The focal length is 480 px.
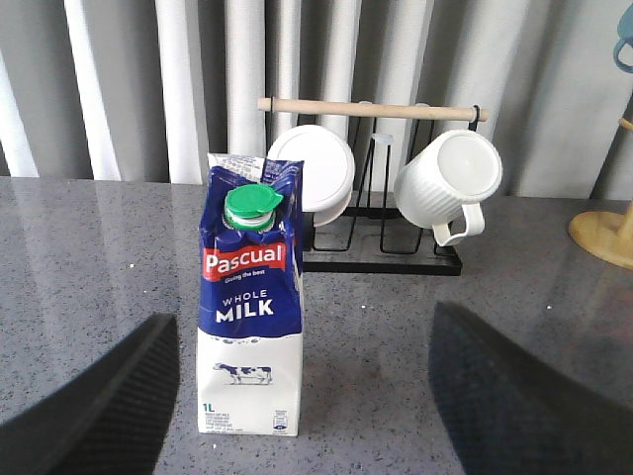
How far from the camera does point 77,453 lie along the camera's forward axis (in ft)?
0.217

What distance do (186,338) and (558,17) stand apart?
598 mm

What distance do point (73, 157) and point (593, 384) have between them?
68.9cm

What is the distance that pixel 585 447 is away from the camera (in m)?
0.062

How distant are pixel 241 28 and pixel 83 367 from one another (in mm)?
415

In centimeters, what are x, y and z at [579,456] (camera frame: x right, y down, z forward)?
(3.4, 3.1, 6.3)

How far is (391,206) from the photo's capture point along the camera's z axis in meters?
0.676

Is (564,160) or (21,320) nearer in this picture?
(21,320)

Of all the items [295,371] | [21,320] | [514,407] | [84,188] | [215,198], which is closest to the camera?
[514,407]

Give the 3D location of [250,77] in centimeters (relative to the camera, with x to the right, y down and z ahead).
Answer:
(-8.6, -17.9, 62.9)

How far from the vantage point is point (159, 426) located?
0.095m

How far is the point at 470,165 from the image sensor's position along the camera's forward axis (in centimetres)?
46.7

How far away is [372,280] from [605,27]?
1.458 ft

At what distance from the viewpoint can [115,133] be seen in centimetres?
64.1

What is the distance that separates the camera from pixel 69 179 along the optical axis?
0.687m

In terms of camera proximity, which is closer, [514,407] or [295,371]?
[514,407]

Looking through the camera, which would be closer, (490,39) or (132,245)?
(132,245)

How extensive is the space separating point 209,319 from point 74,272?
0.958 feet

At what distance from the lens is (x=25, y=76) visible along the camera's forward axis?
0.609m

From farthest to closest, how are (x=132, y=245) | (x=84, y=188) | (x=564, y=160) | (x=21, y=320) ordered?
1. (x=564, y=160)
2. (x=84, y=188)
3. (x=132, y=245)
4. (x=21, y=320)

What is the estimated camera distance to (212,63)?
637 millimetres

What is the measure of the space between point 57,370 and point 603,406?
436 millimetres

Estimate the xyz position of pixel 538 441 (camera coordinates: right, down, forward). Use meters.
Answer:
(0.032, 0.033, 0.071)
